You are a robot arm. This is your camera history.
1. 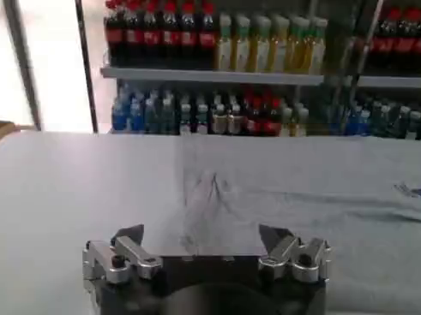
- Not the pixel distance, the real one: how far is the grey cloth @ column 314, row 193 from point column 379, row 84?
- Around 42 inches
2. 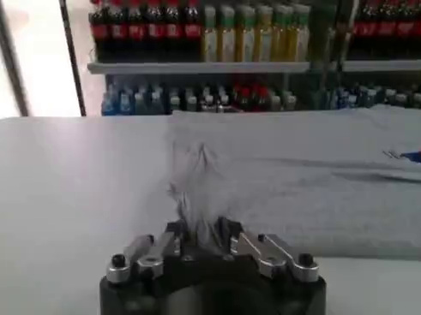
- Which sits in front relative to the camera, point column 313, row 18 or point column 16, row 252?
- Point column 16, row 252
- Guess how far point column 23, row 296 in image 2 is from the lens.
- Around 6 inches
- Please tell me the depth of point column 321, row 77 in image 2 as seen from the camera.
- Around 45 inches
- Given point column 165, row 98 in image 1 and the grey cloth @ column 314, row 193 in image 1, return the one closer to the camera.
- The grey cloth @ column 314, row 193 in image 1
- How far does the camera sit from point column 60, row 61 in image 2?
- Around 66 inches
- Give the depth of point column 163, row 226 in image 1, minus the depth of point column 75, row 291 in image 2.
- 4 inches
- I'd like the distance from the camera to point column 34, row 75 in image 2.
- Around 67 inches
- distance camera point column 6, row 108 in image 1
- Around 71 inches
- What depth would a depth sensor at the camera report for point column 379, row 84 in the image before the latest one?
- Around 47 inches
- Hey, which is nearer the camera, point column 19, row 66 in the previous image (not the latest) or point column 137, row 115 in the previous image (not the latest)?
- Point column 137, row 115 in the previous image (not the latest)
